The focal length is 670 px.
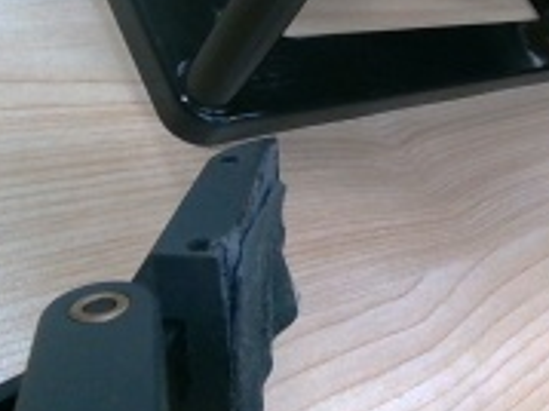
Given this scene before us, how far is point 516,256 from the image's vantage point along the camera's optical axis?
9.61 inches

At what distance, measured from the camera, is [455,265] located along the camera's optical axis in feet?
0.745

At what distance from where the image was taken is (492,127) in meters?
0.273

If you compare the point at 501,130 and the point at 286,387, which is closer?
the point at 286,387

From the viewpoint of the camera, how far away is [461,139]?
26.0 cm

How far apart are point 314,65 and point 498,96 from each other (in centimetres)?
10.5

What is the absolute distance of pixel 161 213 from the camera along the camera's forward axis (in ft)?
0.612

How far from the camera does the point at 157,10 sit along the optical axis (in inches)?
7.99

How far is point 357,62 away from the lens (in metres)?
0.236

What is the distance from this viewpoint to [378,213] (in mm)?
222

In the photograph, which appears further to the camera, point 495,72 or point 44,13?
point 495,72

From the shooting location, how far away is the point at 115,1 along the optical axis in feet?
0.681

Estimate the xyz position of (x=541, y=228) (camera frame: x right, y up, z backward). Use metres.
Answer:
(0.108, -0.009, -0.258)

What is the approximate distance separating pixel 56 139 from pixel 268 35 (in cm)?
6.2

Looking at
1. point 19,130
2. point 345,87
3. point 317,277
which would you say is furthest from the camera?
point 345,87

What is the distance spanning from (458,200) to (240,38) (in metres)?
0.113

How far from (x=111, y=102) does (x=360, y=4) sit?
121 mm

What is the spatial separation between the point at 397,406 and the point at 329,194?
69 mm

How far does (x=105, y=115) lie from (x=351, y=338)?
9.4 centimetres

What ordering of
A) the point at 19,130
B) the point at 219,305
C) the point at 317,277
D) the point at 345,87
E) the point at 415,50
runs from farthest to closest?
the point at 415,50, the point at 345,87, the point at 317,277, the point at 19,130, the point at 219,305

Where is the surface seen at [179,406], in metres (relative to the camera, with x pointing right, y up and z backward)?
(-0.011, -0.023, -0.081)

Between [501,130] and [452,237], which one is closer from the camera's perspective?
[452,237]

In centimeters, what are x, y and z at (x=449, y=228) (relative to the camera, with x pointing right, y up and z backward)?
(6.3, -0.8, -23.4)
